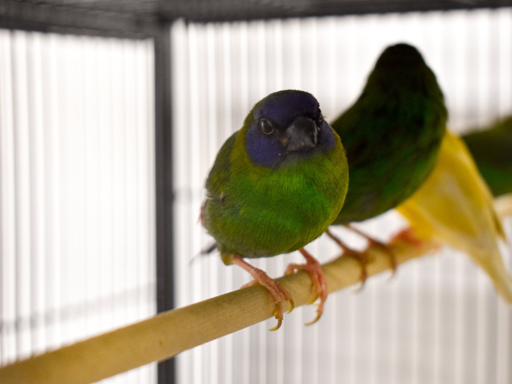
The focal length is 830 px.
(1) Is the width of the bird perched on dowel at (276, 188) above 5.9 centimeters? True or false?
Solution: False
(2) I'd like to know the width of the blurred bird in background at (390, 139). (in cm) Just the number.
Solution: 4.3
(3) Work out how far the blurred bird in background at (390, 139) is from the camera's viewpoint. (in cm) Just the number.
Solution: 32.6
